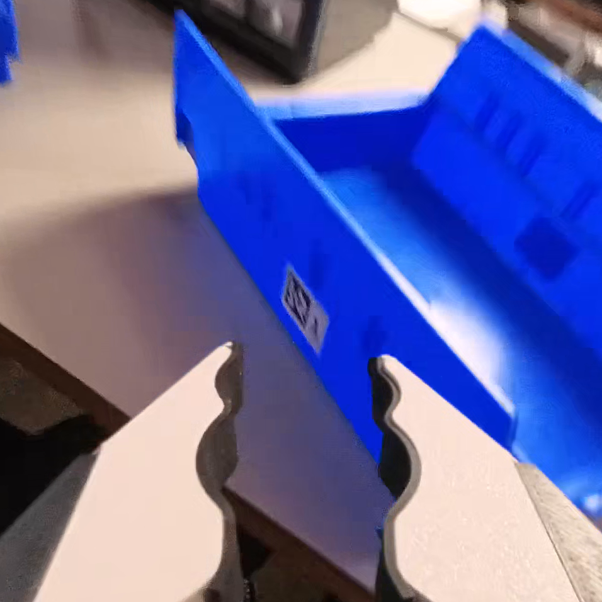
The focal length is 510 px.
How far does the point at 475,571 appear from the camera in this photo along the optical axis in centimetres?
6.6

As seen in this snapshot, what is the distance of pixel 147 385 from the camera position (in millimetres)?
245

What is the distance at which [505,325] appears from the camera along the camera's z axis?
1.067 feet

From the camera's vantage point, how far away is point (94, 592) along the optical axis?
2.48 inches

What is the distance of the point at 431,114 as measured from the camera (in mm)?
411

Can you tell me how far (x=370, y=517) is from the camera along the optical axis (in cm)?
21.8

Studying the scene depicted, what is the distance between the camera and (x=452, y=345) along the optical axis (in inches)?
6.69

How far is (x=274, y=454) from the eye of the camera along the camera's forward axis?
0.759 ft
